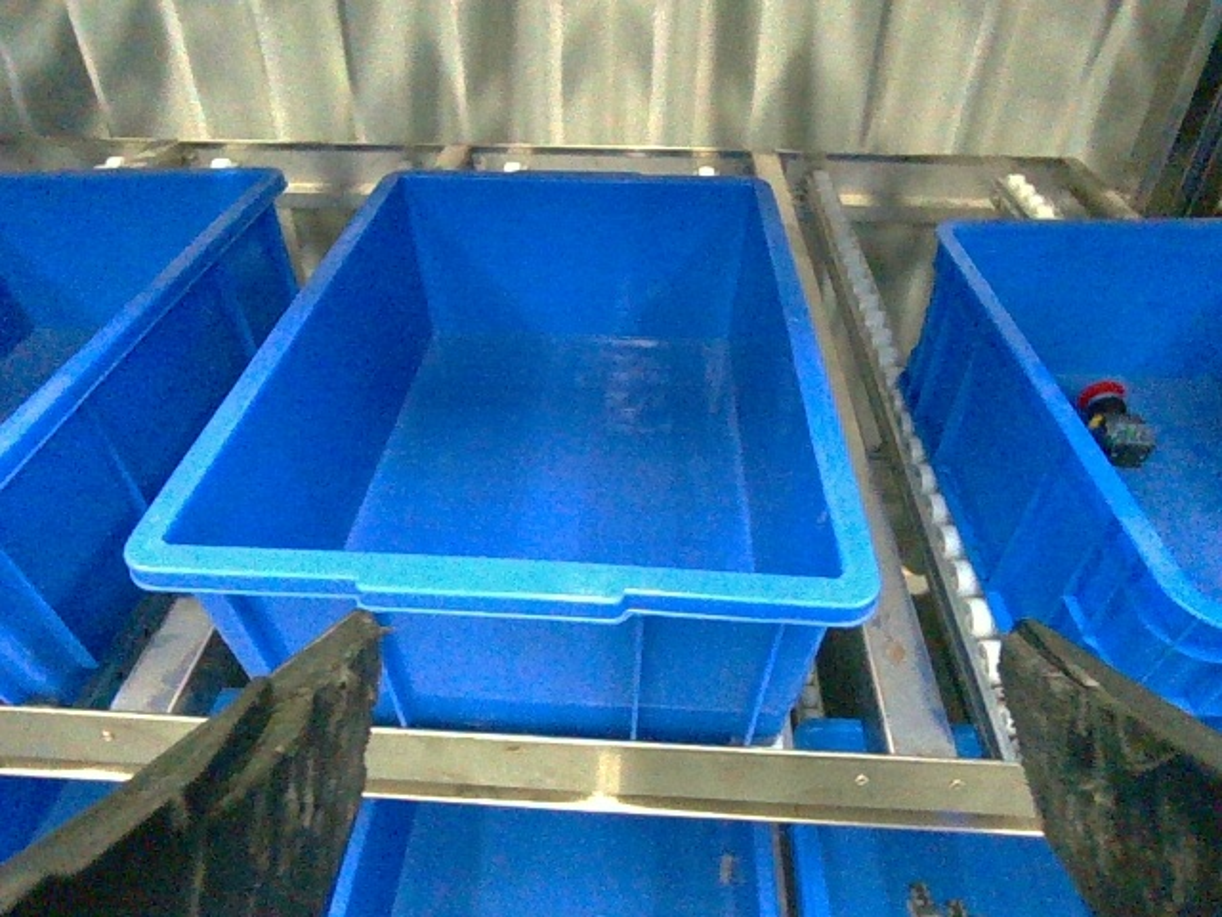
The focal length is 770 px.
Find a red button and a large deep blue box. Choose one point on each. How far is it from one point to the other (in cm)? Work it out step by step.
Red button: at (1114, 423), depth ≈ 66.1 cm
Large deep blue box: at (503, 383), depth ≈ 74.0 cm
Gap across the image ≈ 54.6 cm
Depth gap = 74.0 − 66.1 = 7.9 cm
Total distance = √(gap across the image² + depth gap²) = √(54.6² + 7.9²) = 55.2 cm
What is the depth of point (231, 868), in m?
0.064
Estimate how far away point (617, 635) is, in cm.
38.5
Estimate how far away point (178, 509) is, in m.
0.375
